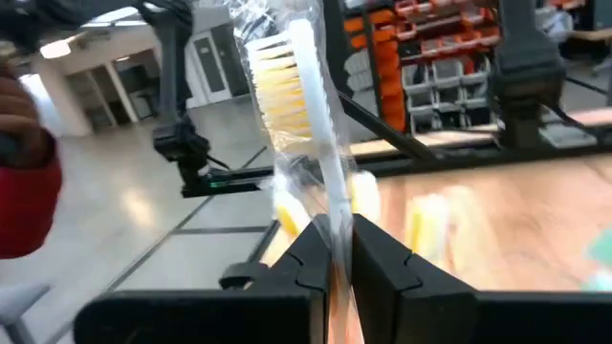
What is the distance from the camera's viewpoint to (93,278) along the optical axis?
1974 millimetres

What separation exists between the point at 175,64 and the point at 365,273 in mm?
601

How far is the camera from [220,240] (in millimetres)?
2051

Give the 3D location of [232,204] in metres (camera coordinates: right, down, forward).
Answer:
(-0.613, 0.260, 2.534)

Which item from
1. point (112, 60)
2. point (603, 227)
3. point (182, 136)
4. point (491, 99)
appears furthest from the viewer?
point (112, 60)

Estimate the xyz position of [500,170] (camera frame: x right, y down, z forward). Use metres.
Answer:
(0.285, -0.004, 0.449)

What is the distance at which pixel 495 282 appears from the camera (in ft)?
0.91

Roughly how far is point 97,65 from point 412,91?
4853 mm

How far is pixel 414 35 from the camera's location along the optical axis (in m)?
1.97

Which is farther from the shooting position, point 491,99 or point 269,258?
point 491,99

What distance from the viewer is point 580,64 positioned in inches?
130.75

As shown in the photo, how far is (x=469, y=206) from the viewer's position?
39.1cm

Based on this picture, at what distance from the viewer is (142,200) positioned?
3.08 m

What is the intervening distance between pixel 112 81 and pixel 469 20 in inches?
197.53

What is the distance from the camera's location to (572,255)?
283 mm

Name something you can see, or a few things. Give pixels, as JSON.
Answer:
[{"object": "toothbrush", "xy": [304, 125]}]

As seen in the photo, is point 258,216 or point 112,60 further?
point 112,60

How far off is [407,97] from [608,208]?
6.129ft
